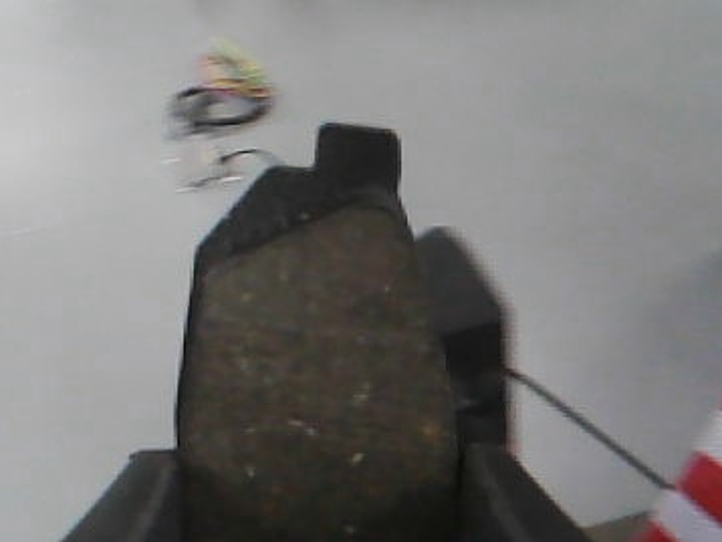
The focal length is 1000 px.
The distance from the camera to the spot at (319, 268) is 119 mm.
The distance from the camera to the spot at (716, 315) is 1678 mm.
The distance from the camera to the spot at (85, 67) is 2200 mm.
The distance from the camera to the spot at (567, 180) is 1985 mm.
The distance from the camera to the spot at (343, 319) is 114 mm.
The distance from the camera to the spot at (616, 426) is 1512 mm.
